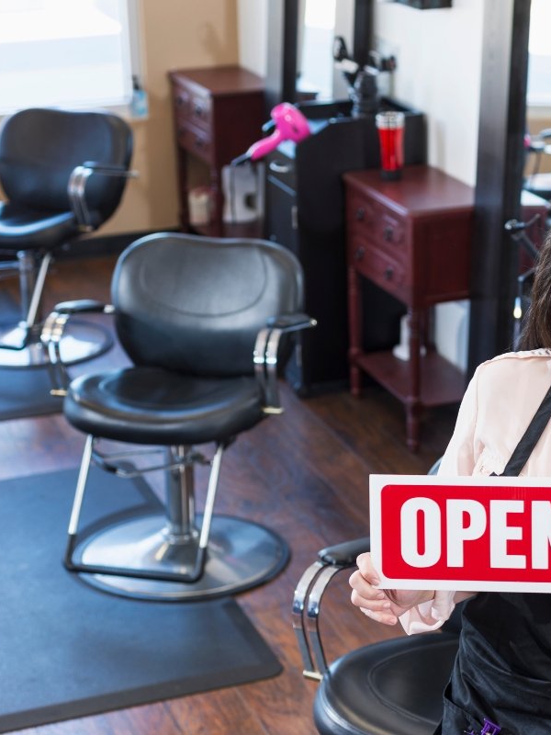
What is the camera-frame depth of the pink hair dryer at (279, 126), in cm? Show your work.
Edges: (230, 163), (310, 127)
Actual size across the line of sight ≈ 32.7 cm
Apparent size = √((310 - 230)² + (163 - 127)²) = 88 px
Focal length ≈ 1350 px
Depth = focal length × actual size / apparent size = 1350 × 32.7 / 88 = 501.6 cm
